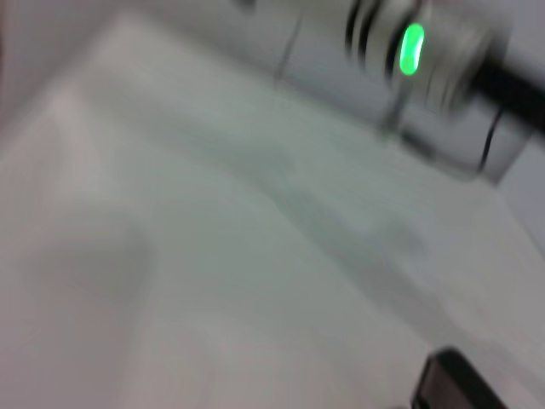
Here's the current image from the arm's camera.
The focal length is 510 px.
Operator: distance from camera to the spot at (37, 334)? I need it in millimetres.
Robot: 269 mm
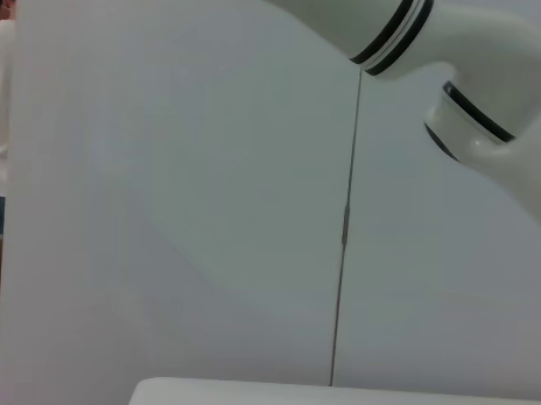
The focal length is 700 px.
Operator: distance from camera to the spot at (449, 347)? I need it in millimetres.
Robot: 810 mm
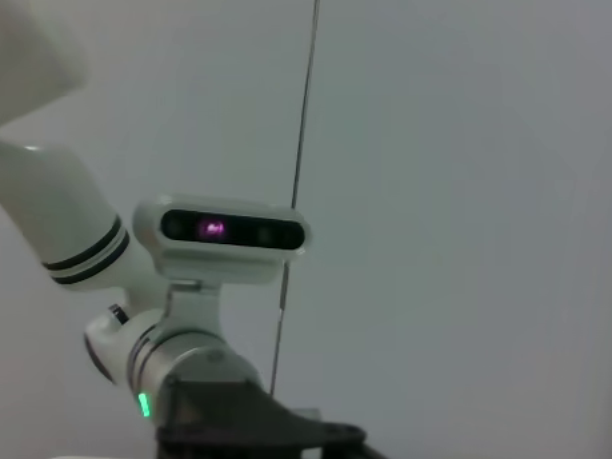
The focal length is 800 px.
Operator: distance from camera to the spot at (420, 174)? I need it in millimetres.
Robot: 815 mm
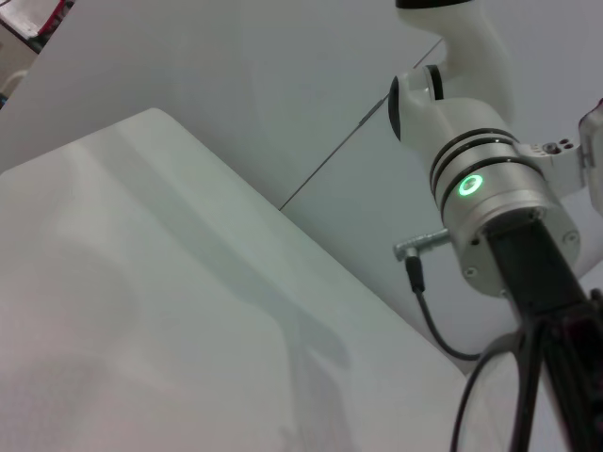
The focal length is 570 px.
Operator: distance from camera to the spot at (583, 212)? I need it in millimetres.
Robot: 783 mm
